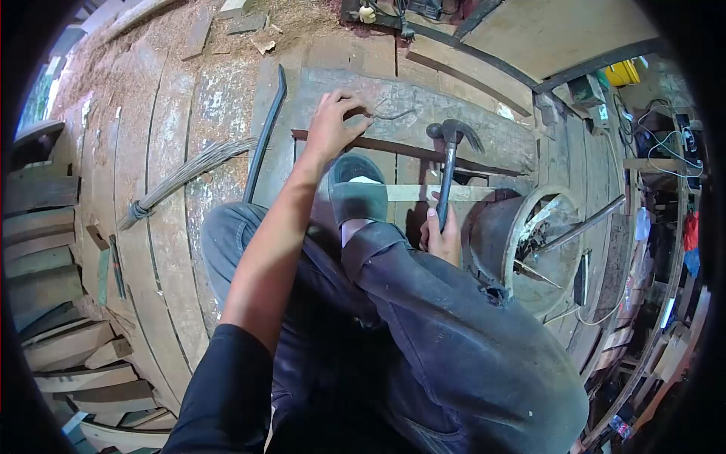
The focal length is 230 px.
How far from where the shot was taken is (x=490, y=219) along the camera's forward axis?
17.92 inches

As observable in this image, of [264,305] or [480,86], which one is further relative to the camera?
[480,86]

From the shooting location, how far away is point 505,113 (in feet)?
1.62

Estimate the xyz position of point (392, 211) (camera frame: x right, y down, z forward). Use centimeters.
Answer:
(7.2, -4.5, 51.0)

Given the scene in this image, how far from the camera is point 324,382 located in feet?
0.97

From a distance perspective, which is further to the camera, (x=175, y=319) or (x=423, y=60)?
(x=175, y=319)

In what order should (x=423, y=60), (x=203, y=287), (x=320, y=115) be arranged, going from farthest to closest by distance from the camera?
(x=203, y=287), (x=423, y=60), (x=320, y=115)

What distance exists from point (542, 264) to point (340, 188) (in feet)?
1.81

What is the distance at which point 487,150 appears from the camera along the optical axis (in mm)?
419

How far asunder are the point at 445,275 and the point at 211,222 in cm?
35.7

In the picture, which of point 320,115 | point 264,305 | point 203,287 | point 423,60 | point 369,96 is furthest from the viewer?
point 203,287

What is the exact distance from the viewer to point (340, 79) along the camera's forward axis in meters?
0.36

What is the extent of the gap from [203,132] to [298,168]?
0.33 metres

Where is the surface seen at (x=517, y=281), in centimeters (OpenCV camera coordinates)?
(40.3, 12.5, 49.0)

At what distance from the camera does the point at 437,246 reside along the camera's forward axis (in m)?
0.37

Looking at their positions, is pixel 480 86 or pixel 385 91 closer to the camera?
pixel 385 91

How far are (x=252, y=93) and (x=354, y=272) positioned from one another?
44.6cm

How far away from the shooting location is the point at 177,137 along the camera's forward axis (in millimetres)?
401

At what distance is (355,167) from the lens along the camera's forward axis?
1.404 ft

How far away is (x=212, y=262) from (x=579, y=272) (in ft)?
3.71

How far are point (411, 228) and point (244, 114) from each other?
460 mm

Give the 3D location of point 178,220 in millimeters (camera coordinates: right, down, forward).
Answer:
(-446, -30, 446)

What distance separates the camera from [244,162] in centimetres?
44.7
